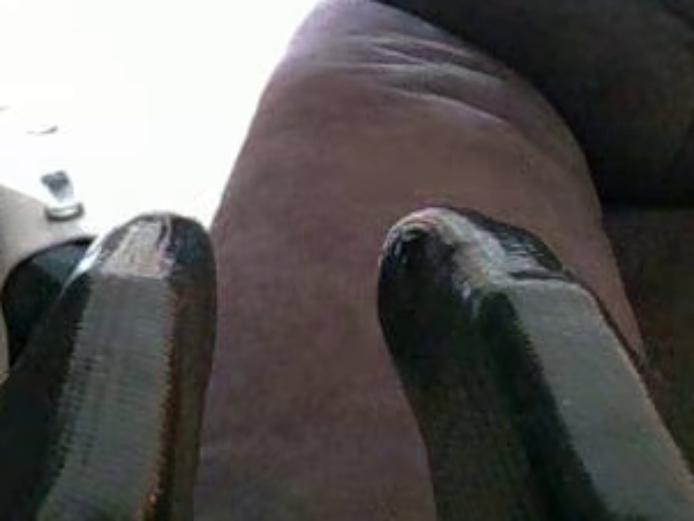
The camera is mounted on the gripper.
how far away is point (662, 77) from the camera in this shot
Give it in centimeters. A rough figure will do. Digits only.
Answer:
75
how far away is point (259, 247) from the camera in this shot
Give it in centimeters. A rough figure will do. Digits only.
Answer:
49
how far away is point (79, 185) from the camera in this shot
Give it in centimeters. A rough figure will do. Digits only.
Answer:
106
